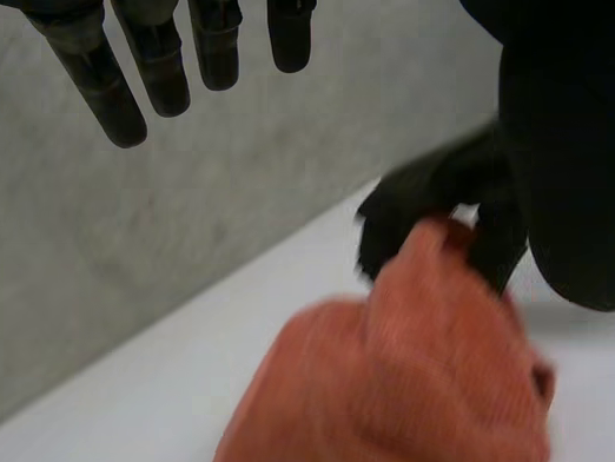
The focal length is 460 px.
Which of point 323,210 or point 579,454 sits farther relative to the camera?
point 323,210

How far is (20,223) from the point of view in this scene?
595mm

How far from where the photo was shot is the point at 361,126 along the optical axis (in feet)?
3.133

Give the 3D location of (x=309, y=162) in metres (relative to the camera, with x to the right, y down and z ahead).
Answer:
(0.003, -0.129, 0.875)

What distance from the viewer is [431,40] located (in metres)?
1.091

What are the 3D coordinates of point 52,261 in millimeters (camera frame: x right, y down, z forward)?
(-343, 41, 616)

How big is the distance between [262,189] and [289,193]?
5.7 cm

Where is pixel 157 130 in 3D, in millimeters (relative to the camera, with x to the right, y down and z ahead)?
(-228, -152, 705)

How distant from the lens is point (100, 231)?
653 millimetres

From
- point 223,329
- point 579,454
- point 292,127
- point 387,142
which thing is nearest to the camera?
point 579,454

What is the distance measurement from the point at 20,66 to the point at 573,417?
0.709 m

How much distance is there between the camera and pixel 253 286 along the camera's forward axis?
66.8 centimetres

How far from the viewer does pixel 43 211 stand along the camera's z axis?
0.611 m

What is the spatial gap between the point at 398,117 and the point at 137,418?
81.0cm

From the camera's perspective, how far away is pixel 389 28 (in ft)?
3.306

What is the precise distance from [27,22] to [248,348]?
0.510 metres

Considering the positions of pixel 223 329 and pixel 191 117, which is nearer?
pixel 223 329

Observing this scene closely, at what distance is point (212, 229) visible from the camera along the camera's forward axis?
0.756 meters

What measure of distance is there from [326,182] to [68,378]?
0.546 metres

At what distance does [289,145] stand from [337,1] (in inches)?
12.53

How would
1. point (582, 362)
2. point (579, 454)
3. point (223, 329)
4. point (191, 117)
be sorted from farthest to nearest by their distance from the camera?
point (191, 117), point (223, 329), point (582, 362), point (579, 454)

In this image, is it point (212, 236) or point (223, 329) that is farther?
point (212, 236)

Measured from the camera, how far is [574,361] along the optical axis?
34.4 cm
